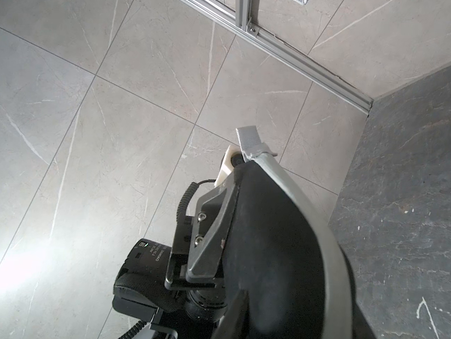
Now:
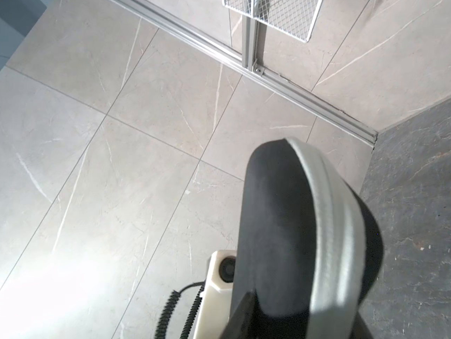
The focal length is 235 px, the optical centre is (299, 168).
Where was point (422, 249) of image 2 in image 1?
[406, 212]
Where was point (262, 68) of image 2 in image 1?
[257, 27]
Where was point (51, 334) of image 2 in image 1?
[63, 285]
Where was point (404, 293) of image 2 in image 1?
[388, 250]
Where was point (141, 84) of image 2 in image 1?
[130, 42]
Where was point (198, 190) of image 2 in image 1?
[194, 154]
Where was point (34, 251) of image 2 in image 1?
[37, 211]
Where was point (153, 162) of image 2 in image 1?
[147, 125]
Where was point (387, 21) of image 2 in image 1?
out of view
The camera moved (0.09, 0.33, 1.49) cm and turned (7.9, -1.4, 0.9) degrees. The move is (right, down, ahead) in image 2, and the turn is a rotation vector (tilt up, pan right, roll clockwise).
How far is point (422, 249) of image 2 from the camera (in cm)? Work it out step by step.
In image 1: (406, 212)
Lens distortion: small, but non-square pixels can throw off triangulation
Depth ≈ 36.0 cm
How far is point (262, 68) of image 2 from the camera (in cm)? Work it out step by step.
In image 1: (257, 27)
Lens distortion: small, but non-square pixels can throw off triangulation
Depth ≈ 68.3 cm
